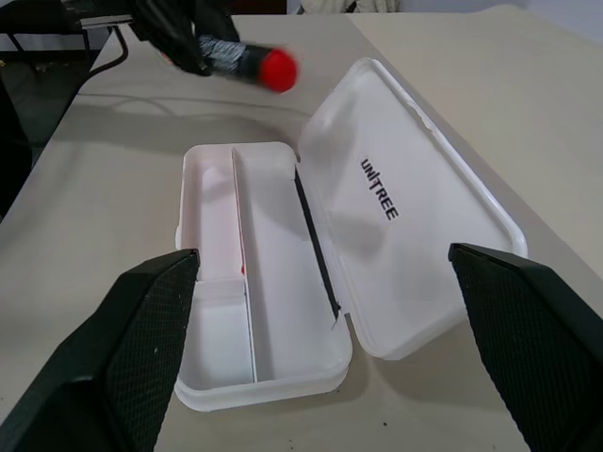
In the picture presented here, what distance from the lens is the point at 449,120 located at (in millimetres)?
409

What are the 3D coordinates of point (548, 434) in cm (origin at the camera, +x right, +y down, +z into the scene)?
(4.4, 3.6, 6.4)

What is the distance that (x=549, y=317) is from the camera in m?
0.064

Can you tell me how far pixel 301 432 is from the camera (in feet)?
0.566

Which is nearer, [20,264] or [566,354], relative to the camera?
[566,354]

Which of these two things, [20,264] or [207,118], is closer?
[20,264]

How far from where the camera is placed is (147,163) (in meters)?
0.319

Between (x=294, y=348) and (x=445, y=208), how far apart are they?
10.7 cm

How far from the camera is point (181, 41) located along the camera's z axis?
202 mm

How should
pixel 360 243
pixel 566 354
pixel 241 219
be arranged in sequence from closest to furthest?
pixel 566 354, pixel 360 243, pixel 241 219

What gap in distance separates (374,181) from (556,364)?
16.3 cm

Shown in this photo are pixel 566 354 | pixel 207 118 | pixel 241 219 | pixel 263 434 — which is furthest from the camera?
pixel 207 118

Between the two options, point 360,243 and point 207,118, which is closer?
point 360,243

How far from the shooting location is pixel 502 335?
3.04 inches

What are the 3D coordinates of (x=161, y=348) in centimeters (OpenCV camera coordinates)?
(-2.7, 2.5, 7.4)

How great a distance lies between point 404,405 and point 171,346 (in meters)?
0.145

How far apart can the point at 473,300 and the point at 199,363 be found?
15.0 centimetres

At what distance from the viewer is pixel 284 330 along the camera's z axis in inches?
8.25

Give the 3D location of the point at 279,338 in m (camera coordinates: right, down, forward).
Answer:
(-0.010, 0.063, 0.206)

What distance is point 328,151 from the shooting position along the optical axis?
0.265 meters

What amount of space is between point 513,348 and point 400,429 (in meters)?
0.123

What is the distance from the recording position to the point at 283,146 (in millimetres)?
298

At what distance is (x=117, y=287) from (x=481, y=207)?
144 mm
